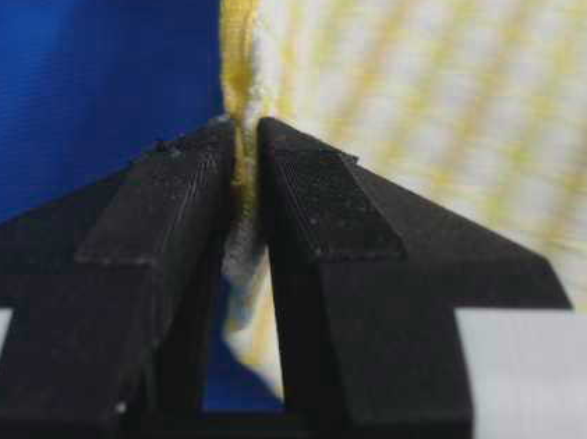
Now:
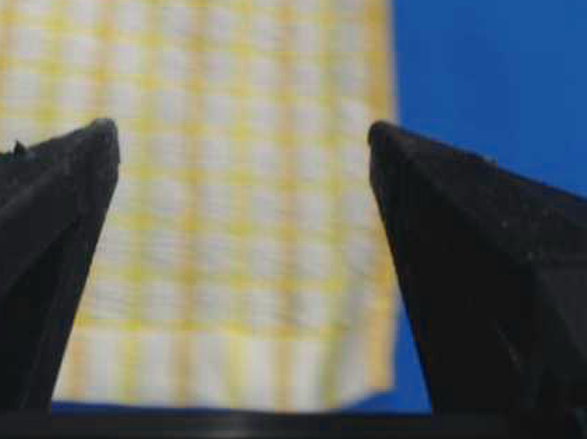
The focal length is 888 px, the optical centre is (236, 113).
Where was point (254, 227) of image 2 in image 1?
out of view
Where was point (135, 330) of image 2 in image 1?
out of view
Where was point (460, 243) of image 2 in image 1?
on the gripper
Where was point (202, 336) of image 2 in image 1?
out of view
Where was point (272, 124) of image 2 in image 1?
out of view
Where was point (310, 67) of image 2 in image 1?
out of view
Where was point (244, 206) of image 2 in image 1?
out of view
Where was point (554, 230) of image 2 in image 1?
on the gripper
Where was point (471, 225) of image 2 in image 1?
on the gripper
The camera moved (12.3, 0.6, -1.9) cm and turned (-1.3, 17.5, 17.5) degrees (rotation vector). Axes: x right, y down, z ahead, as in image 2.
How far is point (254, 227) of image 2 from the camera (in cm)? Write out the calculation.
Same point in image 1: out of view, so can't triangulate
Depth ≈ 23.9 cm
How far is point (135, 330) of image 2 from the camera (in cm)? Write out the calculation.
Same point in image 1: out of view, so can't triangulate
Depth ≈ 22.2 cm
